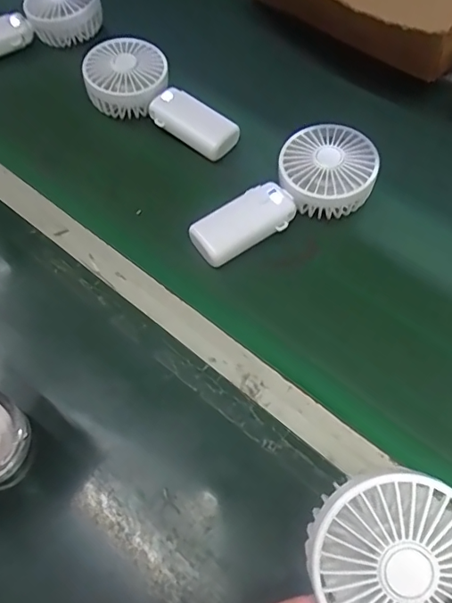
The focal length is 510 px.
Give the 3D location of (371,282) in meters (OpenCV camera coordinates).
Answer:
(0.130, -0.017, 0.462)

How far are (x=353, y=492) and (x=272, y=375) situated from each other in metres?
0.15

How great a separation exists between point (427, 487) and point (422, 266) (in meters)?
0.26

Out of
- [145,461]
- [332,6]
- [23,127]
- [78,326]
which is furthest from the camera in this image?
[23,127]

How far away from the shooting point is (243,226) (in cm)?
45.0

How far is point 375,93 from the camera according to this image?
633 mm

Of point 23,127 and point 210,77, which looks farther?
point 23,127

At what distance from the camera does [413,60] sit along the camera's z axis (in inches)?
21.31

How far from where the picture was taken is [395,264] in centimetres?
46.6

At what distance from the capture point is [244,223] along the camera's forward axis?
0.45m

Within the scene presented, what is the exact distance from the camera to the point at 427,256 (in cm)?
47.0

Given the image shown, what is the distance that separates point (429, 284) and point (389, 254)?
0.142ft

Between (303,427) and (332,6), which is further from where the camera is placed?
(332,6)

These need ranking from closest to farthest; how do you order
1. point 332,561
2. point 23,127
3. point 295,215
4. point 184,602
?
point 332,561, point 184,602, point 295,215, point 23,127

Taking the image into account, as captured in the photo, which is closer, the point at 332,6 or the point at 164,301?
the point at 164,301

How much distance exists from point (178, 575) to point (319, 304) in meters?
0.25

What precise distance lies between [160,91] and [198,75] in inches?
2.38

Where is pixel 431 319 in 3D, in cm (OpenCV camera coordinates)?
(17.5, 1.6, 44.3)

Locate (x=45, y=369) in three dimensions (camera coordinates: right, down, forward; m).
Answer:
(-0.139, 0.052, 0.387)

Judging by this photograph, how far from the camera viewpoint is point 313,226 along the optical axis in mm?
470

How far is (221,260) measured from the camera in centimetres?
44.8

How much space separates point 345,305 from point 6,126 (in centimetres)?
57.5

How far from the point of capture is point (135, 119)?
55.7 centimetres
